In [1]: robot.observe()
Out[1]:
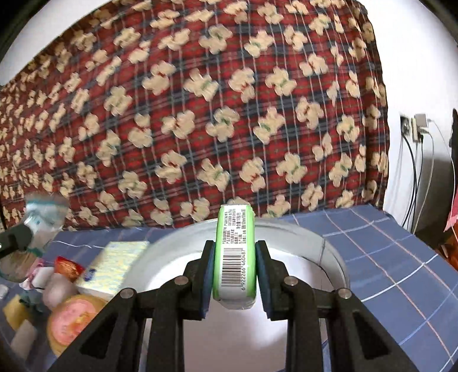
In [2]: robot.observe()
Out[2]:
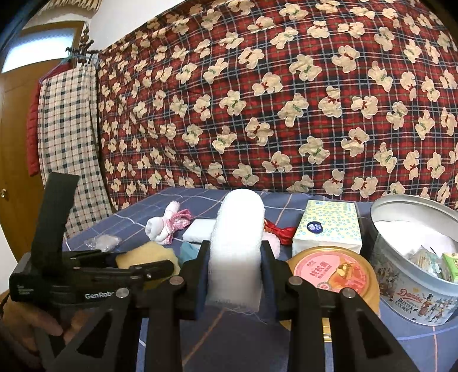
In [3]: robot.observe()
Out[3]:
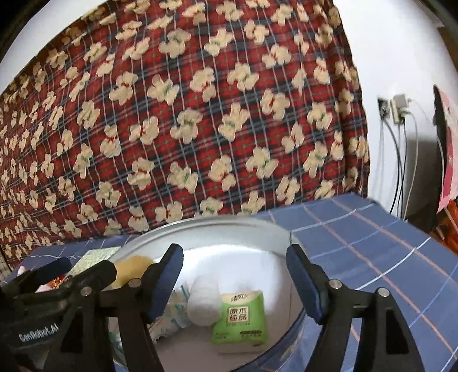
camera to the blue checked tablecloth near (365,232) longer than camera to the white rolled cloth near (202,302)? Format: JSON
{"answer": true}
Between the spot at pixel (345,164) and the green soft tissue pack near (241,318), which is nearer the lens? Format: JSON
{"answer": "green soft tissue pack near (241,318)"}
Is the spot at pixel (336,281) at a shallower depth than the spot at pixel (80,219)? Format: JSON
{"answer": true}
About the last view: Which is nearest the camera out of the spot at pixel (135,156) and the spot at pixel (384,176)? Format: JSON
{"answer": "spot at pixel (135,156)"}
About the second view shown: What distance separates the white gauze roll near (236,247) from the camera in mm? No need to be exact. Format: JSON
{"answer_mm": 97}
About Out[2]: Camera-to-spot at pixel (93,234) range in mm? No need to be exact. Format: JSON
{"answer_mm": 353}
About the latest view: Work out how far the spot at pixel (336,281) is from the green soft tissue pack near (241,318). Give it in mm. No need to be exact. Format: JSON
{"answer_mm": 112}
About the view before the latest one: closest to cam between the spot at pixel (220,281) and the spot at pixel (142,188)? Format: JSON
{"answer": "spot at pixel (220,281)"}
